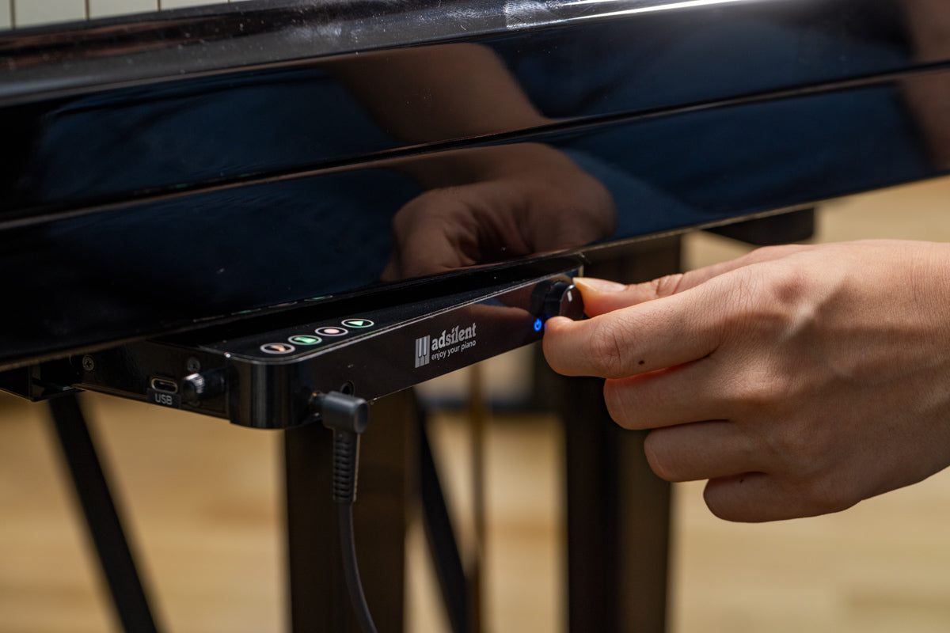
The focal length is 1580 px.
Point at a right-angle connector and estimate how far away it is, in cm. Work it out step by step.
Location: (343, 438)
Edge pixels: (340, 393), (347, 502)
Size in the image = √((347 - 340)² + (502 - 393)²) = 109 px
Physical size ≈ 3.7 cm
Depth = focal length × physical size / size in the image = 1580 × 3.7 / 109 = 53.6 cm
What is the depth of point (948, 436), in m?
0.651
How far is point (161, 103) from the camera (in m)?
0.511
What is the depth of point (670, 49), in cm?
62.9
